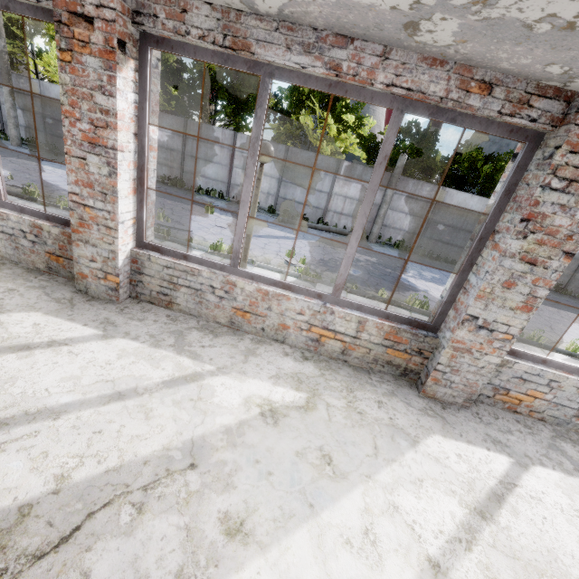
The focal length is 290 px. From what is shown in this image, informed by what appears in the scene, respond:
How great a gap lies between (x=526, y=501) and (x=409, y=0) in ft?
13.0

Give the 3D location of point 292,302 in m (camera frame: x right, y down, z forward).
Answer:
(0.04, 0.16, 3.52)

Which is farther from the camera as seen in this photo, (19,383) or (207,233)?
(207,233)

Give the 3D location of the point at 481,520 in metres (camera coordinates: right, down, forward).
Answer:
(1.53, 1.84, 2.30)

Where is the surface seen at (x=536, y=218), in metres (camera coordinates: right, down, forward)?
(2.21, -0.63, 2.58)

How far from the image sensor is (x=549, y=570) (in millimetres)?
2092

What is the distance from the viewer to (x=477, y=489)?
2537 millimetres

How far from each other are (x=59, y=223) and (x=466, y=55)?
15.4ft

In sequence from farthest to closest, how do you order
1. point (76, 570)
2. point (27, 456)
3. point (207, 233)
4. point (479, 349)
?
point (207, 233) → point (479, 349) → point (27, 456) → point (76, 570)

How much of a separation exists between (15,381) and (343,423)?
2.90m

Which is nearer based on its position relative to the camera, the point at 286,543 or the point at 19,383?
the point at 286,543

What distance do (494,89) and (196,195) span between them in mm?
16213

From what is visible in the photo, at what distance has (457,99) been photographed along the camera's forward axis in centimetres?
251

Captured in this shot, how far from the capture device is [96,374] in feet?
8.74

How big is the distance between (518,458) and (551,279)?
1854 millimetres

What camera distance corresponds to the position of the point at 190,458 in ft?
7.20

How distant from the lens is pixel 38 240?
148 inches

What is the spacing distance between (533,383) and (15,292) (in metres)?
6.22

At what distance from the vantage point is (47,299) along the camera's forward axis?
11.3 feet

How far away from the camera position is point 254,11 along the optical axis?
247 centimetres

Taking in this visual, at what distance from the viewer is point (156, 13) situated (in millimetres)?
2611

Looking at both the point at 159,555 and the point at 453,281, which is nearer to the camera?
the point at 159,555

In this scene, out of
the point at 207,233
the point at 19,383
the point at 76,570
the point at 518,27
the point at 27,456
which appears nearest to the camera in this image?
the point at 76,570
